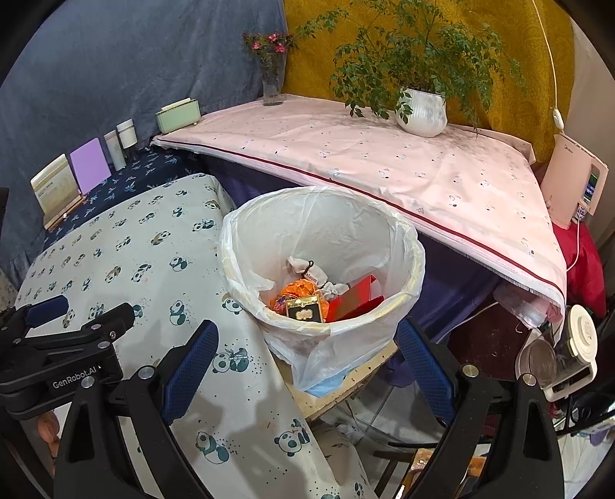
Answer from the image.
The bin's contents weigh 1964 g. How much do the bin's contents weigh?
The bin's contents weigh 1964 g.
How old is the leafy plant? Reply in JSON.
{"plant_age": null, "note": "can't tell from the photo"}
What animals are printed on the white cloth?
The white cloth is printed with pandas.
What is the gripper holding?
The gripper isn't holding anything; its jaws are open.
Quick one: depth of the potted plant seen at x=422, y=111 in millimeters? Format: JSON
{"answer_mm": 501}
